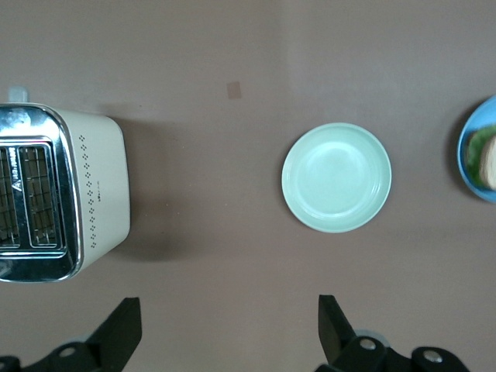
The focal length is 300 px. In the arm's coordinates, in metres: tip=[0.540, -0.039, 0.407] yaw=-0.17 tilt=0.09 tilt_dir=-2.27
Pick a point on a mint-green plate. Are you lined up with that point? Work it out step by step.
Mint-green plate: at (336, 170)
Going straight down, the gripper lands at: (254, 186)
Error right in the image ≈ 0.153 m
Error up in the image ≈ 0.031 m
Image right, in the arm's axes = (cos(yaw), sin(yaw)) = (cos(-0.17), sin(-0.17)) = (0.986, -0.169)
Image up, in the arm's axes = (-sin(yaw), cos(yaw)) = (0.169, 0.986)
Move = error right * image right + error up * image up = 0.153 * (0.986, -0.169) + 0.031 * (0.169, 0.986) = (0.156, 0.005) m
Goal = tip + move = (0.540, -0.039) + (0.156, 0.005) = (0.696, -0.034) m
Length of the move = sqrt(0.156^2 + 0.005^2) = 0.156 m
Lined up (within 0.02 m)? 0.156 >= 0.02, so no
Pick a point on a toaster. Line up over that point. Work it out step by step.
Toaster: at (64, 185)
Going straight down, the gripper lands at: (254, 186)
Error right in the image ≈ -0.248 m
Error up in the image ≈ 0.032 m
Image right, in the arm's axes = (cos(yaw), sin(yaw)) = (cos(-0.17), sin(-0.17)) = (0.986, -0.169)
Image up, in the arm's axes = (-sin(yaw), cos(yaw)) = (0.169, 0.986)
Move = error right * image right + error up * image up = -0.248 * (0.986, -0.169) + 0.032 * (0.169, 0.986) = (-0.239, 0.073) m
Goal = tip + move = (0.540, -0.039) + (-0.239, 0.073) = (0.301, 0.034) m
Length of the move = sqrt((-0.239)^2 + 0.073^2) = 0.250 m
Lined up before moving (within 0.02 m)? 0.250 >= 0.02, so no
